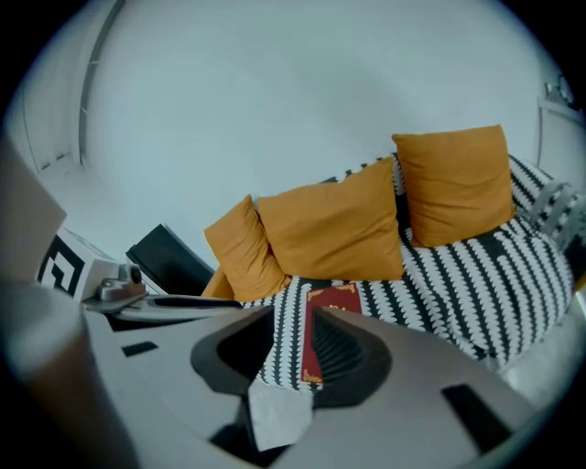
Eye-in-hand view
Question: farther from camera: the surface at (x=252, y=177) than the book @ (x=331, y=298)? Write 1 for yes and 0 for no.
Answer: 1

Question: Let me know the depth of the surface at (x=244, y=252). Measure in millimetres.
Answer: Its depth is about 607 mm.

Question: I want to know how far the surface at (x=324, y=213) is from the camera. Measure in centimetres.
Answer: Around 38.7 cm.

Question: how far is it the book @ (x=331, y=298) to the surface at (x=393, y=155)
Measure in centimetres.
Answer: Looks like 55.4 cm.

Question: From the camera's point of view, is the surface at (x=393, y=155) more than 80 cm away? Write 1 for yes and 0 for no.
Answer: 0

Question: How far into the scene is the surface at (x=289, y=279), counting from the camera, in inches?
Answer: 24.3 in, roughly.

